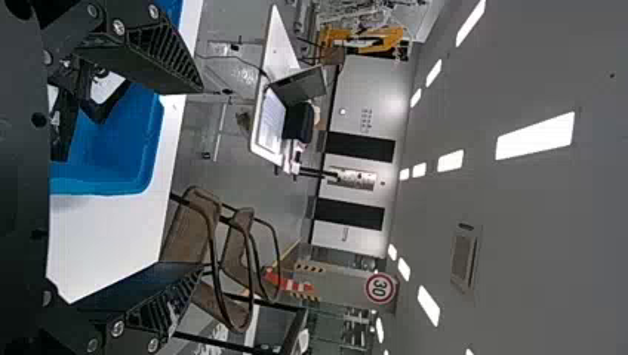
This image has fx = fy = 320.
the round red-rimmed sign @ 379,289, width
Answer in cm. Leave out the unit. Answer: 44.4
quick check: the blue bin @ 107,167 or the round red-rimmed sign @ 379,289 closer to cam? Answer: blue bin
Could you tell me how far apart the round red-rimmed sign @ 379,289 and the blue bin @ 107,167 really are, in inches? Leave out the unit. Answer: 192.5
